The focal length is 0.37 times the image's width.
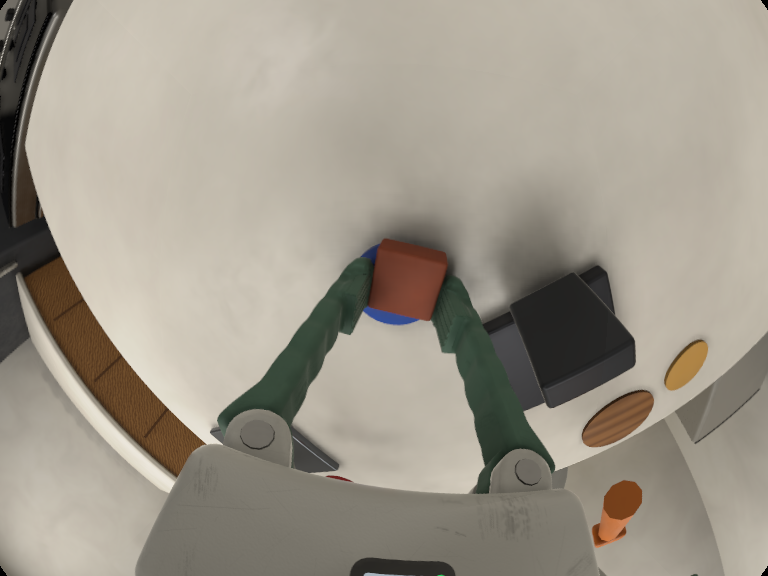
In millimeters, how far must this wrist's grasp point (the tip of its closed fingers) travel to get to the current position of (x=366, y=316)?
46

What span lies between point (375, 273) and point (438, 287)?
0.120 ft

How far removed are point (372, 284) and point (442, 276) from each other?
0.040 metres

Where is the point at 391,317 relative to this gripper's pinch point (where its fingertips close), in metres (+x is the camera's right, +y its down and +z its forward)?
(-0.007, 0.018, 0.021)

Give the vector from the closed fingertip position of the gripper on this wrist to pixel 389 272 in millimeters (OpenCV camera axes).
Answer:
(-9, -11, -16)

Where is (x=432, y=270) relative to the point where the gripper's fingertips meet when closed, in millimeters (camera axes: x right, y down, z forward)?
(15, -12, -21)

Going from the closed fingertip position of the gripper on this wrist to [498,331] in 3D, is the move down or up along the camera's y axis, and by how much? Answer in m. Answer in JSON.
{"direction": "down", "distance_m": 0.027}

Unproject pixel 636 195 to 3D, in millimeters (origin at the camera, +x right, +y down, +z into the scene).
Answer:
(173, -63, 134)

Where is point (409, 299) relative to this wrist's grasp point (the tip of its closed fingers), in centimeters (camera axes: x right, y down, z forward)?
(0.3, 0.5, -1.0)

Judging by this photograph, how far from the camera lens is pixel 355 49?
0.128 metres

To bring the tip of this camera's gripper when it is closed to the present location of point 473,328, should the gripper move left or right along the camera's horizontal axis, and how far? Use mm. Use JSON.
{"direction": "right", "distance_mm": 31}

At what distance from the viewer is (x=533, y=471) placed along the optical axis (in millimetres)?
63

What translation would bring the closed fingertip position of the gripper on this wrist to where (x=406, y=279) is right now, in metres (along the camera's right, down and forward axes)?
(0.000, -0.007, -0.016)

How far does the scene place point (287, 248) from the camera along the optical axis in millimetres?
195

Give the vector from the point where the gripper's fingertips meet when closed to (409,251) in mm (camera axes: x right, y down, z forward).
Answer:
(2, -22, -19)

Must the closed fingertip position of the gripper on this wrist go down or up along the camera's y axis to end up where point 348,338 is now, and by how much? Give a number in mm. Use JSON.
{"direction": "down", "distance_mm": 38}

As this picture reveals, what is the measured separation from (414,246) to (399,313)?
0.135 ft

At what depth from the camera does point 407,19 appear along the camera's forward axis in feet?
0.376

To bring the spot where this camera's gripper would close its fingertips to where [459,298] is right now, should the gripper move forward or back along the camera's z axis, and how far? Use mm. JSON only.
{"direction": "back", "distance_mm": 22}

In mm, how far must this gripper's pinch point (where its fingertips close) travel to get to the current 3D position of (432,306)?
21
